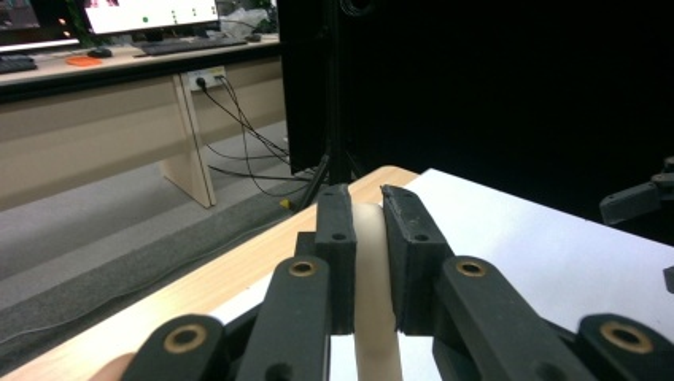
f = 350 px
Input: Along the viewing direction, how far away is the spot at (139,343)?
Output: 36.0cm
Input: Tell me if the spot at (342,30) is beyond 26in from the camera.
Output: yes
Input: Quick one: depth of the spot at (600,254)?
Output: 42.1cm
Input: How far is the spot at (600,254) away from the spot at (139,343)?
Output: 54.2cm
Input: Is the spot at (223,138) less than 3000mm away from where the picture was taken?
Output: yes
